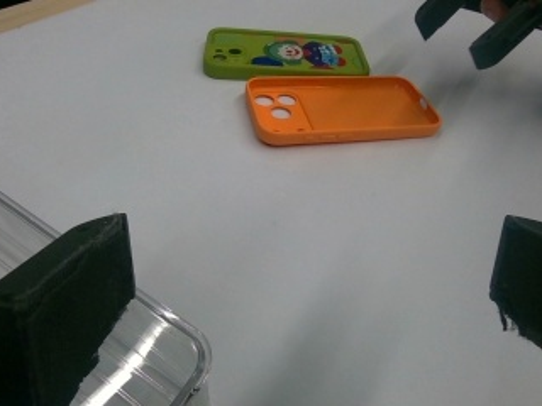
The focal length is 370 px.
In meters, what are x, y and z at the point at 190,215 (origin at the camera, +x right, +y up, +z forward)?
(-0.049, -0.008, 0.225)

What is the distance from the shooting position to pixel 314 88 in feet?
1.06

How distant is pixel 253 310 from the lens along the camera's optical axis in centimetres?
18.9

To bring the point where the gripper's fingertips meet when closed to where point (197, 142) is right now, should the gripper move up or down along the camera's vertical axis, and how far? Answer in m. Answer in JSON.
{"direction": "up", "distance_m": 0.051}

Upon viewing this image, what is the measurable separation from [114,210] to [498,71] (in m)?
0.40

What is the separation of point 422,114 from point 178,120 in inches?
8.06

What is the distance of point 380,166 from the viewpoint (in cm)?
26.8

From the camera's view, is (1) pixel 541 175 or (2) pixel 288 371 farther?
(1) pixel 541 175

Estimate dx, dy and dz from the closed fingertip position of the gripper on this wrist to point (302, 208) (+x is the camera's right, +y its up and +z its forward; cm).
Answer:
(0.8, 0.4, 12.2)

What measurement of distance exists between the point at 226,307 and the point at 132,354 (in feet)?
0.16

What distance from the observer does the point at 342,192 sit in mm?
248

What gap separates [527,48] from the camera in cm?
42.6

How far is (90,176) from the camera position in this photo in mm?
239

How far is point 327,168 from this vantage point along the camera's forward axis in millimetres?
262

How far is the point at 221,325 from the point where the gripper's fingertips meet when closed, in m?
0.10

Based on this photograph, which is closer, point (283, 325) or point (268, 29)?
point (283, 325)

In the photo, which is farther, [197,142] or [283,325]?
[197,142]

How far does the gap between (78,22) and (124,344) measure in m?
0.34

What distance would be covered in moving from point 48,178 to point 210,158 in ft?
0.34

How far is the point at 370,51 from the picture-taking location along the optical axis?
383 mm

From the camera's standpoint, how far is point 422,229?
0.764ft

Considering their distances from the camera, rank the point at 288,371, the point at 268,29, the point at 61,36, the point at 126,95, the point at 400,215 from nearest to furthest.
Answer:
the point at 288,371 < the point at 400,215 < the point at 126,95 < the point at 61,36 < the point at 268,29

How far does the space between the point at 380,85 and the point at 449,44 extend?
149 mm

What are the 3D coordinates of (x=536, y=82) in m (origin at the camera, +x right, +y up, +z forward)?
(0.278, 0.127, 0.377)

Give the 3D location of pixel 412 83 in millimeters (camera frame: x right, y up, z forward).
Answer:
(128, 108, 329)

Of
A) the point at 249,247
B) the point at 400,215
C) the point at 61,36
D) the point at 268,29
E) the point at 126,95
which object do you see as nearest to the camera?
the point at 249,247

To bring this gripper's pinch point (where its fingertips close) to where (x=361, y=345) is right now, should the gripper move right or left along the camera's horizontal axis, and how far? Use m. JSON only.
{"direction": "right", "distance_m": 0.033}
